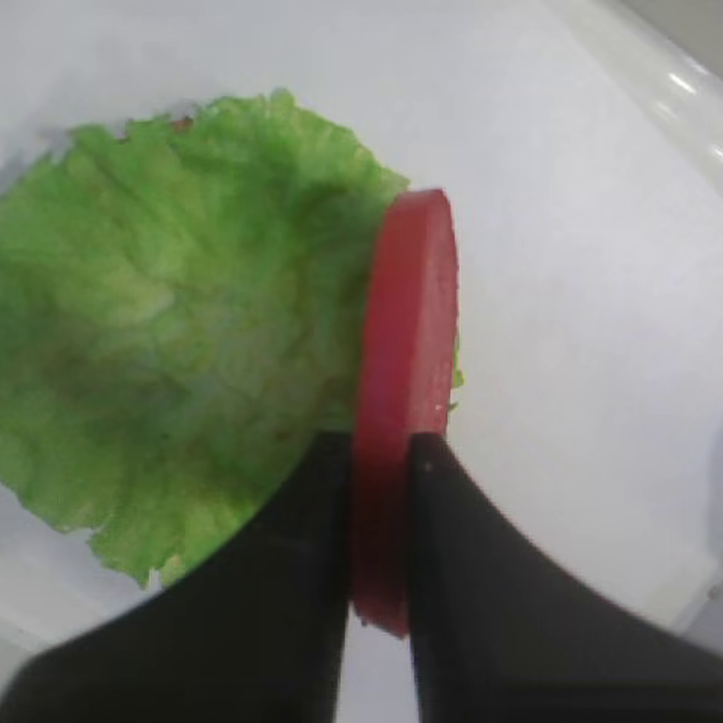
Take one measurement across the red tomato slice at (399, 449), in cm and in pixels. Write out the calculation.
Physical span ~ 7.3 cm
Edges: (382, 628), (424, 192)
Span in pixels = sqrt((424 - 382)**2 + (628 - 192)**2) = 438 px
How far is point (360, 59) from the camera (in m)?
0.18
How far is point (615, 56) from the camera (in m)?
0.19
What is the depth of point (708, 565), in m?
0.22
